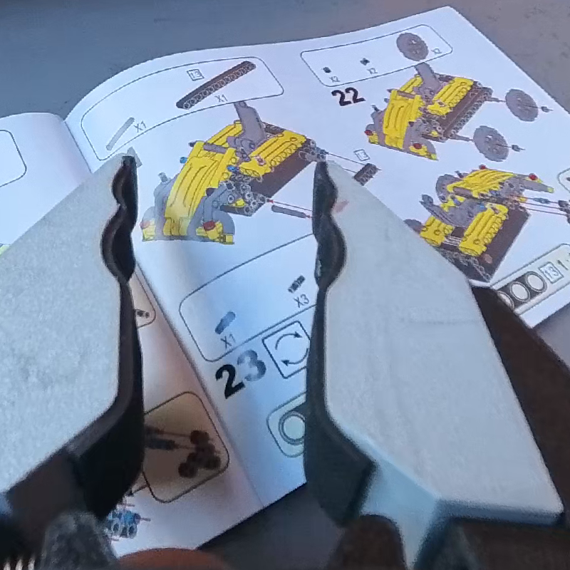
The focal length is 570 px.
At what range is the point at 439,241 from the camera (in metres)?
0.19

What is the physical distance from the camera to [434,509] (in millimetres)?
68

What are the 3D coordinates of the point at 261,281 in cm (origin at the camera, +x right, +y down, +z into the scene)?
(-0.7, -0.3, 15.7)

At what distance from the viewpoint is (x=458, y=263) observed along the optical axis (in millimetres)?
184

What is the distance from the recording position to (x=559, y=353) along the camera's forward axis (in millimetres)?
180

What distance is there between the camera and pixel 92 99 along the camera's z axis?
0.17 meters

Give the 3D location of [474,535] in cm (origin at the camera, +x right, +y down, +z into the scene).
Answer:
(1.9, 2.5, 6.6)

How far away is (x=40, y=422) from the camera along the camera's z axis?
0.229ft

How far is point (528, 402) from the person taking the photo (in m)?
0.08

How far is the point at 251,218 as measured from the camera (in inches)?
6.47

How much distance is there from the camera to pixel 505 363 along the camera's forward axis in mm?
84

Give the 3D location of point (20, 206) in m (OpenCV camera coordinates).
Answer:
(-0.074, -0.023, 0.151)
